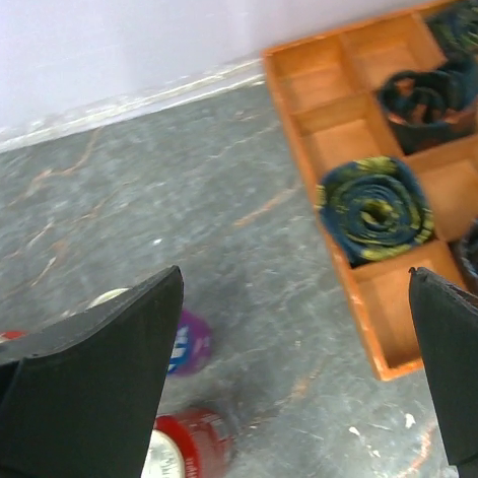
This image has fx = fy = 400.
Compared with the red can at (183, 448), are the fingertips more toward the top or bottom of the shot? top
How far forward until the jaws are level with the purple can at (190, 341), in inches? 1.9
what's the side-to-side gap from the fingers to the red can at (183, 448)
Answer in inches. 2.8 to the left
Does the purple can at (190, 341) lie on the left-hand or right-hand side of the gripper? left
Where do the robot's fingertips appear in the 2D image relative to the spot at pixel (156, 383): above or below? above
